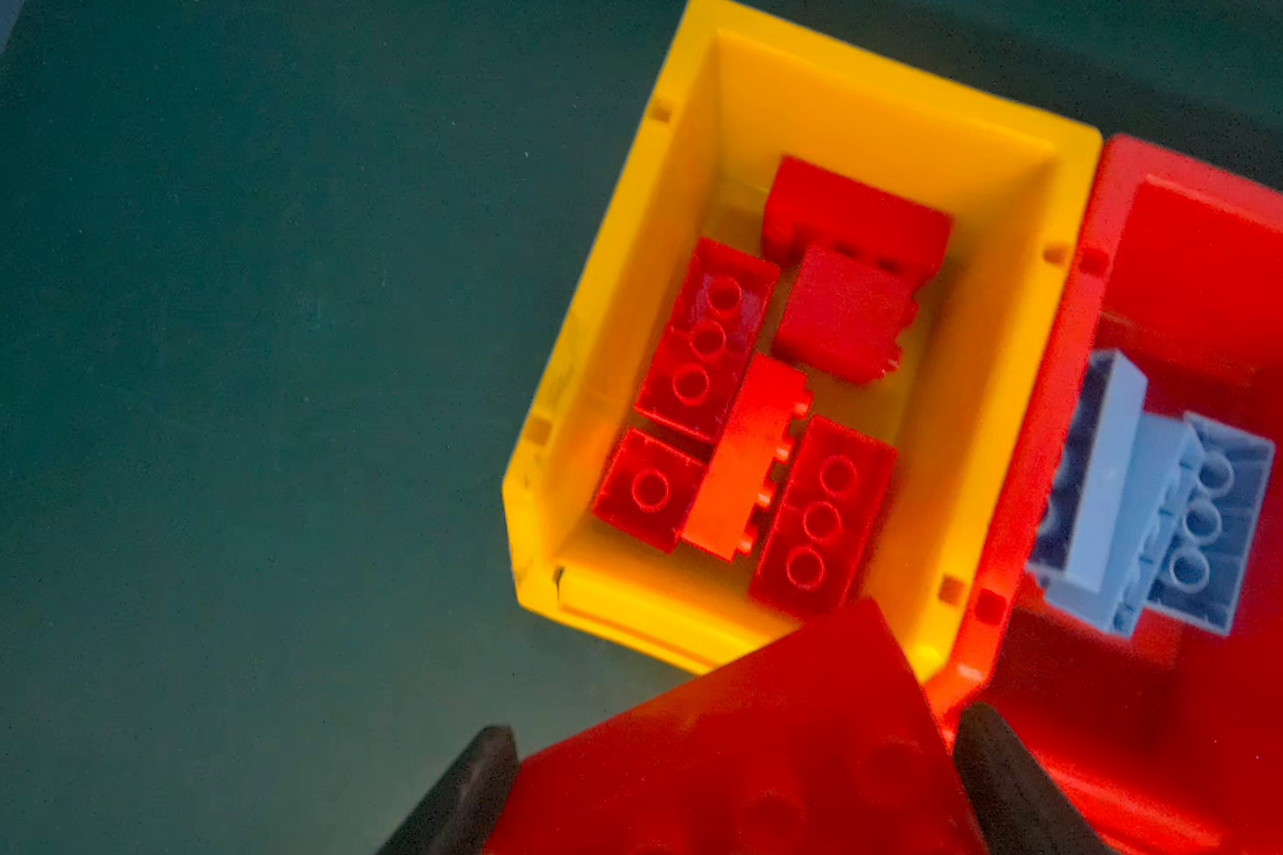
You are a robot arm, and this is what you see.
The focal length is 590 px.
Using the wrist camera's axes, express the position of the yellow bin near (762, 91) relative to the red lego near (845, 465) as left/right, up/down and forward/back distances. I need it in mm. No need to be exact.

30 left; 113 up; 17 back

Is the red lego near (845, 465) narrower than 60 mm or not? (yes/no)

Yes

